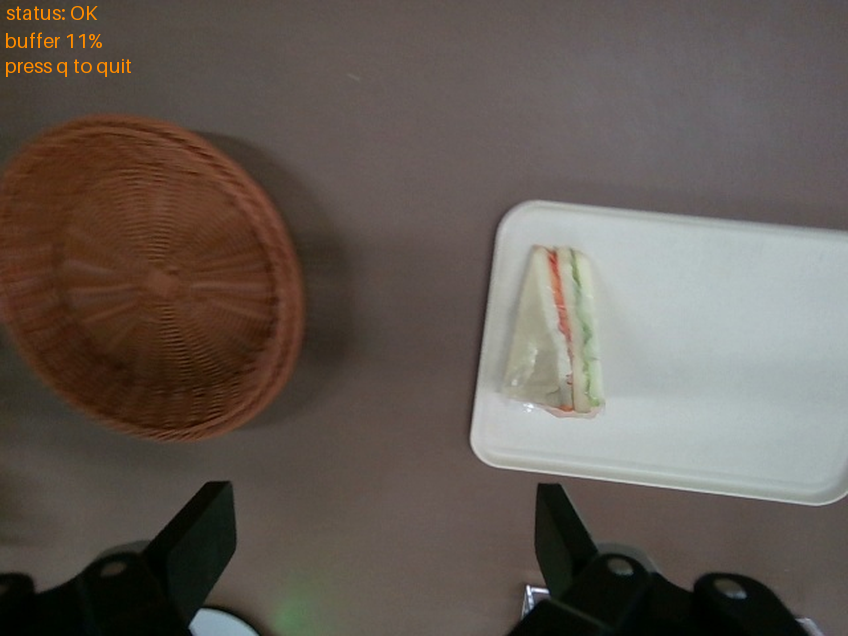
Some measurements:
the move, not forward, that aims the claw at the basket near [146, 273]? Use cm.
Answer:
25.3 left; 4.7 up
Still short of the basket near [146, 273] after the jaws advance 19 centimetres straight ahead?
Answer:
Yep
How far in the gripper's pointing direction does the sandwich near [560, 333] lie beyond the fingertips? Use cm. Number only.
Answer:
30.0
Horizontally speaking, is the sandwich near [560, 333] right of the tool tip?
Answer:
Yep
